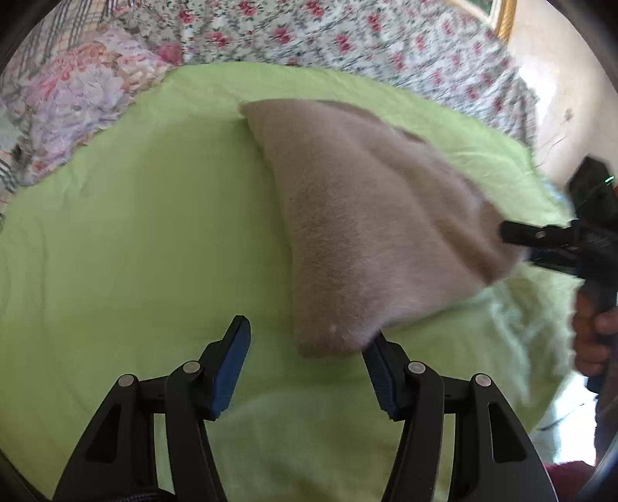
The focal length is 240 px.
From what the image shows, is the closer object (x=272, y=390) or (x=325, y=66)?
(x=272, y=390)

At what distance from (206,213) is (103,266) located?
0.103m

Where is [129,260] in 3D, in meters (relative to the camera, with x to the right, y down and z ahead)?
(-0.140, 0.001, 0.151)

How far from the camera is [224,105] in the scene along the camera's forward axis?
321 millimetres

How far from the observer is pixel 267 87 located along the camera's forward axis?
372 millimetres

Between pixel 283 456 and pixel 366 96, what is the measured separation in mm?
593

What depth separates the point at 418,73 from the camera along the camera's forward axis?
1.463ft

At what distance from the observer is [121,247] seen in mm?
156

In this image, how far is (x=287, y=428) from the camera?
103 millimetres

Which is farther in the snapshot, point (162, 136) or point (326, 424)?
point (162, 136)

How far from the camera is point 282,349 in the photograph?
5.15 inches

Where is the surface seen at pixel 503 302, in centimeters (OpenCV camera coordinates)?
(20.1, 4.5, 17.6)

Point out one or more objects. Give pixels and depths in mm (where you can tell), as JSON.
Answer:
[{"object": "light green sheet", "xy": [135, 239], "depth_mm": 163}, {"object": "floral quilt", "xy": [347, 34]}, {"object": "fuzzy pinkish-beige garment", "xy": [367, 216]}]

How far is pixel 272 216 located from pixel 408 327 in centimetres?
13.9

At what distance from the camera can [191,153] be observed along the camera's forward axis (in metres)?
0.241

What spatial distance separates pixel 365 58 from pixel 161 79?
48.9 centimetres

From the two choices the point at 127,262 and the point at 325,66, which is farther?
the point at 325,66

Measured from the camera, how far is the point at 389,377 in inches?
2.75
